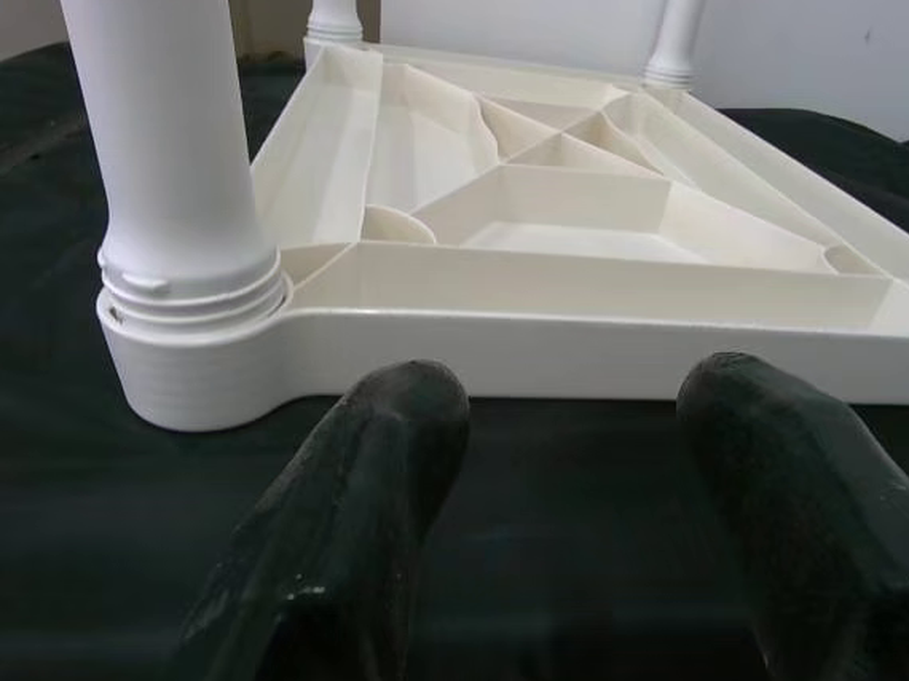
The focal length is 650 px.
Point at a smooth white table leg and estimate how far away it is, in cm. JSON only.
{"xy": [335, 24], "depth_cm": 57.4}
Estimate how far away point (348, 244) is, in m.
0.240
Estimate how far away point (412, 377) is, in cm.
9.1
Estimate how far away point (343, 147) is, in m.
0.417
